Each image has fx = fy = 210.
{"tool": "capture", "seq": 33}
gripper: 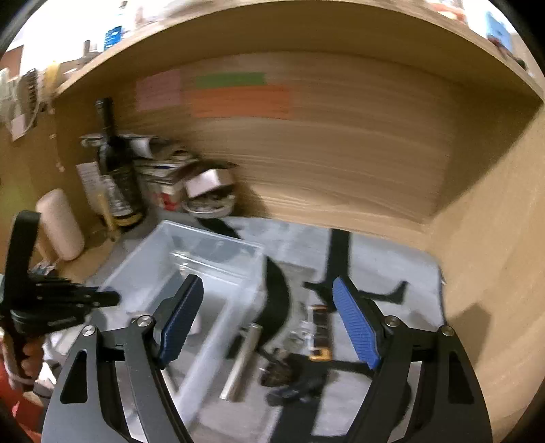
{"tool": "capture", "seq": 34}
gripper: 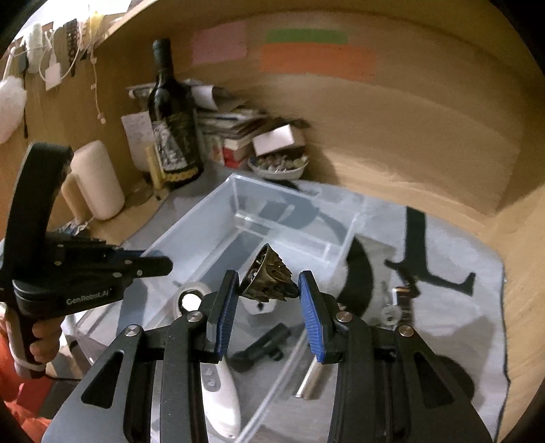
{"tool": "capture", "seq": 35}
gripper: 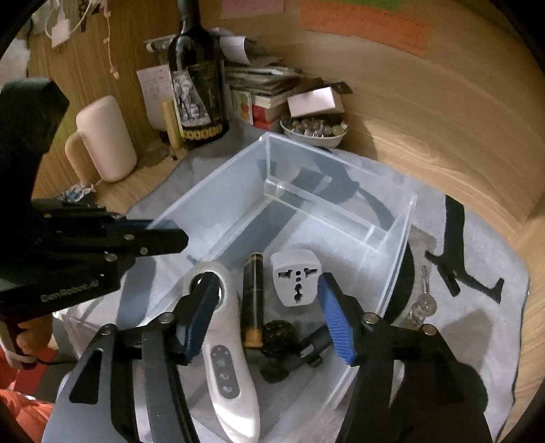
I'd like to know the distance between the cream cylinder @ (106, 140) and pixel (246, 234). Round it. About 0.29 meters.
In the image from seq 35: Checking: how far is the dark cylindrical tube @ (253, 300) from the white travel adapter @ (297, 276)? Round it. About 0.04 meters.
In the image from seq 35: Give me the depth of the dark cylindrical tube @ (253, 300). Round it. About 0.15 meters.
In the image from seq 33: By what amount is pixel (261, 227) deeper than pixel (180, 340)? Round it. About 0.33 meters.
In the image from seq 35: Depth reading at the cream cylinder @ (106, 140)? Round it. About 0.25 meters.
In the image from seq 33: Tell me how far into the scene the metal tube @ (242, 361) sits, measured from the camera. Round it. About 0.20 meters.
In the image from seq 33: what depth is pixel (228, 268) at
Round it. About 0.30 meters.
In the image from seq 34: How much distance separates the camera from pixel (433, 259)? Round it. About 0.24 meters.
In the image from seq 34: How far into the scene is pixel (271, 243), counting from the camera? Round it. About 0.28 meters.
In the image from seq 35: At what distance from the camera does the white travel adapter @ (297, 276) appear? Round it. About 0.15 meters.
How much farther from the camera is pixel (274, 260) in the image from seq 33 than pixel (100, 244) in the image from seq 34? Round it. 0.18 meters.
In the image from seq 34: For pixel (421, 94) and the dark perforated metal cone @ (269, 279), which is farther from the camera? Pixel (421, 94).
